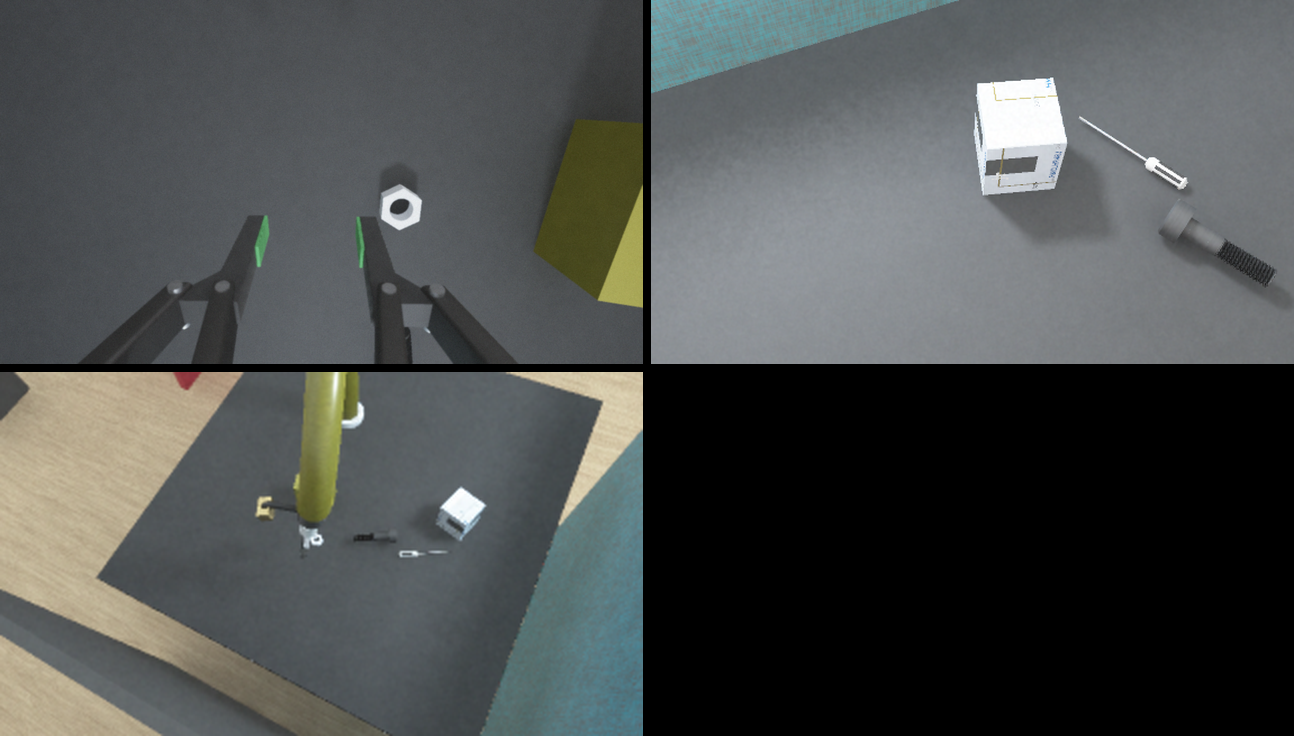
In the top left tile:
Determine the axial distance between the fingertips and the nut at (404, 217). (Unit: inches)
About 2.9 inches, forward only.
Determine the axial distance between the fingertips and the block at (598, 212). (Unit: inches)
About 1.6 inches, forward only.
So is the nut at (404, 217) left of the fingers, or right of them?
For the nut at (404, 217), it's right.
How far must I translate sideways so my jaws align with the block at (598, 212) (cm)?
16.3 centimeters to the right or so.
